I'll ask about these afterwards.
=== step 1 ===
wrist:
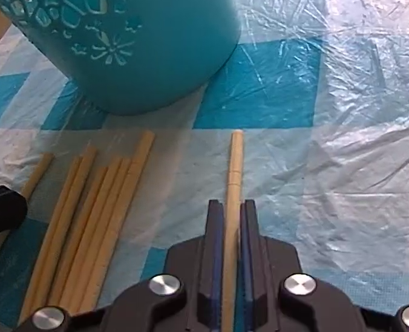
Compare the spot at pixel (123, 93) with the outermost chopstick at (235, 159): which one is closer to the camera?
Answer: the outermost chopstick at (235, 159)
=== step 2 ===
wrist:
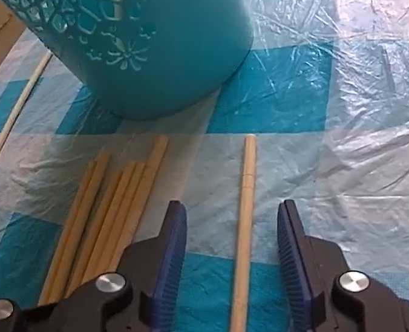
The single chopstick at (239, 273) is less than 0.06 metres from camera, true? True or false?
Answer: false
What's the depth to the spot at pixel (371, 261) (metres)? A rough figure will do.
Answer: 0.11 metres
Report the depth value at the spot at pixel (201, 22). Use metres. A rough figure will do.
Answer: 0.16 metres
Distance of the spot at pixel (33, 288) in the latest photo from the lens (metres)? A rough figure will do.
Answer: 0.16 metres
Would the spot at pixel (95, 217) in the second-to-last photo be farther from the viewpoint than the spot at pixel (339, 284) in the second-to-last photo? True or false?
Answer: true
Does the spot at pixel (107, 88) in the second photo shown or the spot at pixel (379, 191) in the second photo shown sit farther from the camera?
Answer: the spot at pixel (107, 88) in the second photo shown
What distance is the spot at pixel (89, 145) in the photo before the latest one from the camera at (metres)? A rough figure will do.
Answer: 0.19 metres
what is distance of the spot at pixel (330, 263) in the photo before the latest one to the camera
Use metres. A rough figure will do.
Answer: 0.11 metres
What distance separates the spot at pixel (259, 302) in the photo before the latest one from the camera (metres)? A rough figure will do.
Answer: 0.08 metres
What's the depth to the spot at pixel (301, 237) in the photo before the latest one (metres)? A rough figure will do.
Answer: 0.12 metres
